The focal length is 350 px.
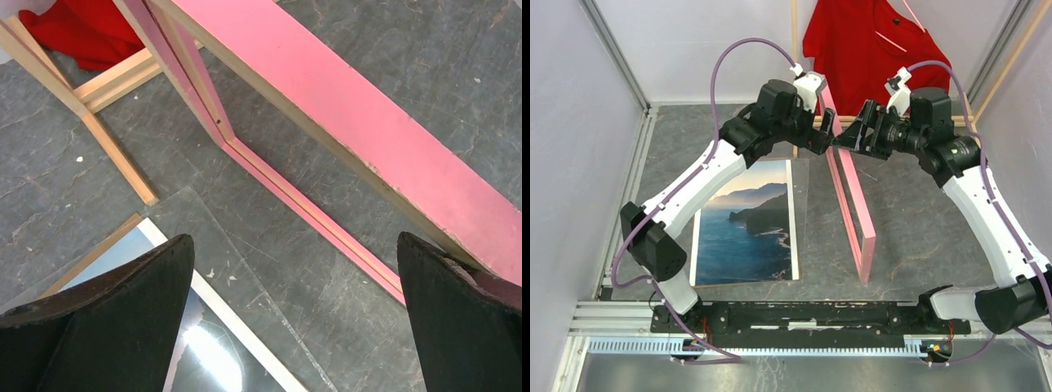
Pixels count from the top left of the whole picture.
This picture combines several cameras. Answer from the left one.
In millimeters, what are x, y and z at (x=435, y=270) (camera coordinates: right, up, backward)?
(53, -23, -101)

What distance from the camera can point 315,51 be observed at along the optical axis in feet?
0.354

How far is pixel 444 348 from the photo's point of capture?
96 millimetres

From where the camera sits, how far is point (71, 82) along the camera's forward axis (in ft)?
1.463

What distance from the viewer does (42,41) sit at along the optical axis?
1.433ft

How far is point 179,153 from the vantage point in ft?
1.435

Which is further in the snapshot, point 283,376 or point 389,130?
point 283,376

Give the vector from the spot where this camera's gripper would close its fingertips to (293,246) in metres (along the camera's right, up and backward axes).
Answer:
(0.026, -0.042, -0.274)

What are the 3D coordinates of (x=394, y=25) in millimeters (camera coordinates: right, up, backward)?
(190, 243, -483)

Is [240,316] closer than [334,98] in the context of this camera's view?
No

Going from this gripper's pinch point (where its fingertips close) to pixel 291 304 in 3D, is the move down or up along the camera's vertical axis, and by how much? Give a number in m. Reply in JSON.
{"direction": "down", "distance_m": 0.107}

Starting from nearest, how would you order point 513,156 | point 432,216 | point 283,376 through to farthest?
1. point 432,216
2. point 283,376
3. point 513,156

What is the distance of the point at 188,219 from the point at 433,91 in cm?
37.0

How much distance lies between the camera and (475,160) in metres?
0.452

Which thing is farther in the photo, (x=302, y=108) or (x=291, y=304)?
(x=291, y=304)

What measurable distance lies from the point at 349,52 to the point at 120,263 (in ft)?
1.287

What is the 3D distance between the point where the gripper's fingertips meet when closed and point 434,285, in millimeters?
61

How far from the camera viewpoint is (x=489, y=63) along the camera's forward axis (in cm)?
48.0

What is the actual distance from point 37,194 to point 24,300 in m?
0.115

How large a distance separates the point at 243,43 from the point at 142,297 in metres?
0.080

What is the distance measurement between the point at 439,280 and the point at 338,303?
0.332 metres

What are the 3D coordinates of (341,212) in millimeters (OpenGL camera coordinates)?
(102, -21, -432)

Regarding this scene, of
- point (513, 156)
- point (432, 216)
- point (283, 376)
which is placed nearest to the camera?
point (432, 216)

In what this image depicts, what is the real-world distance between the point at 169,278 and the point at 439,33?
0.533 meters

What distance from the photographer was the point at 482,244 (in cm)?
9.7

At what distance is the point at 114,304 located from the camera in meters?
0.088

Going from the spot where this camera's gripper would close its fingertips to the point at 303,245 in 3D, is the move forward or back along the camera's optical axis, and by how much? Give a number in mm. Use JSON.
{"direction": "forward", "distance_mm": 274}
